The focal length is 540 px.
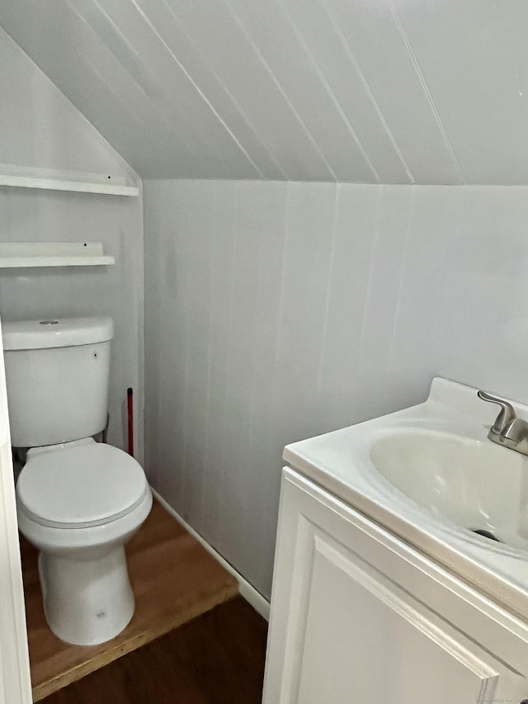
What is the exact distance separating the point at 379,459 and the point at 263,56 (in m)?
0.88

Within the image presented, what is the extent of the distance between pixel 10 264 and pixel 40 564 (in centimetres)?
100

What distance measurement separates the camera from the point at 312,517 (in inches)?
38.9

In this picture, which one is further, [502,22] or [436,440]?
[436,440]

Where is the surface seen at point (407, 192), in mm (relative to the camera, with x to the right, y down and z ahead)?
(327, -364, 1235)

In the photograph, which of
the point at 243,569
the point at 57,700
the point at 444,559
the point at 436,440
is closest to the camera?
the point at 444,559

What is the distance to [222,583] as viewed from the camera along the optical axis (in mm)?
1892

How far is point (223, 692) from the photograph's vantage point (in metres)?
1.54

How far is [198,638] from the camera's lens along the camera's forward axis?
172 cm

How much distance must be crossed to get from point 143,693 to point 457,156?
62.9 inches

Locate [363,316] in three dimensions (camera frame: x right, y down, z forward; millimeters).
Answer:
(251, -90, 1366)

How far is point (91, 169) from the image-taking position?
1.98m

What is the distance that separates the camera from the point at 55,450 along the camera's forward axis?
1.81 metres

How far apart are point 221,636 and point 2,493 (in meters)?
1.04

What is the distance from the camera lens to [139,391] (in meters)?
2.36

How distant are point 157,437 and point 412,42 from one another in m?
1.80

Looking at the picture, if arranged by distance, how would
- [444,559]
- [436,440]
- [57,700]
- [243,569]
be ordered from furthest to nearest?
[243,569], [57,700], [436,440], [444,559]

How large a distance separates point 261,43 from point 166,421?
1488 millimetres

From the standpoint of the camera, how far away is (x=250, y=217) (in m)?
1.64

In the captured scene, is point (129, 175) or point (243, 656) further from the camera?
point (129, 175)

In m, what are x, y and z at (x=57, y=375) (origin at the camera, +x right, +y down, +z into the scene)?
(-0.69, 0.08, 1.81)

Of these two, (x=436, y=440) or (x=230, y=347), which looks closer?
(x=436, y=440)

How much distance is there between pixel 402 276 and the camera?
1.27 metres
